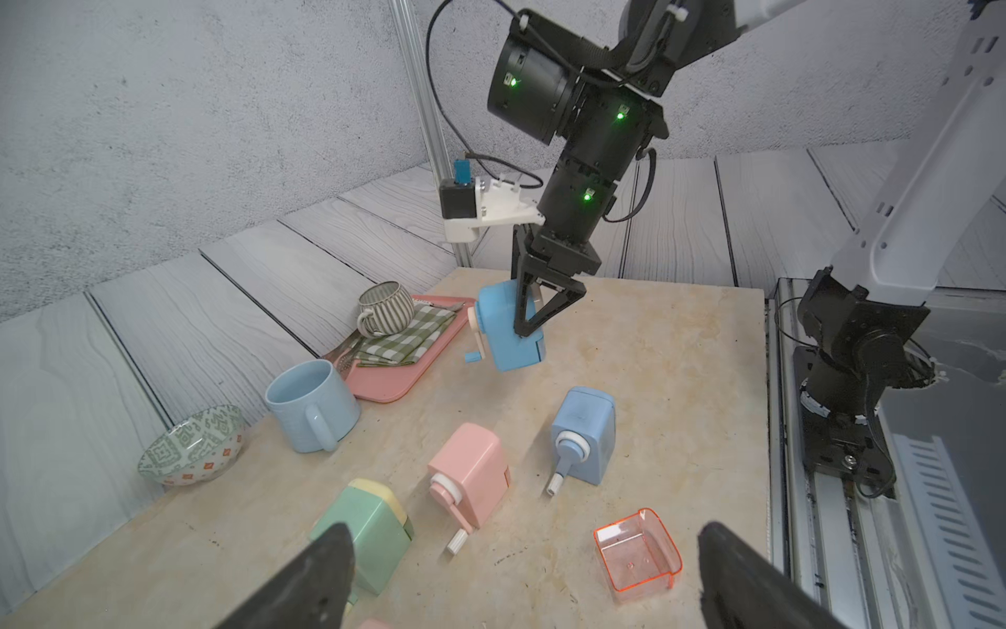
Q1. Hey, how wide's the tray seen at <637, 555>?
[A] 12.9 cm
[B] 6.6 cm
[C] 1.7 cm
[D] 3.4 cm
A1. B

Q2. Could you estimate how far the bright blue pencil sharpener seen at <506, 326> is from the camera?
[A] 16.3 cm
[B] 24.2 cm
[C] 35.9 cm
[D] 11.0 cm
A2. C

Q3. what is distance between the tray seen at <637, 555> and the bright blue pencil sharpener seen at <506, 326>
[A] 4.9 cm
[B] 23.0 cm
[C] 13.7 cm
[D] 8.2 cm
A3. B

Q4. Tell me the distance between the camera and the tray seen at <637, 555>.
[A] 101.8 cm
[B] 31.7 cm
[C] 56.8 cm
A4. B

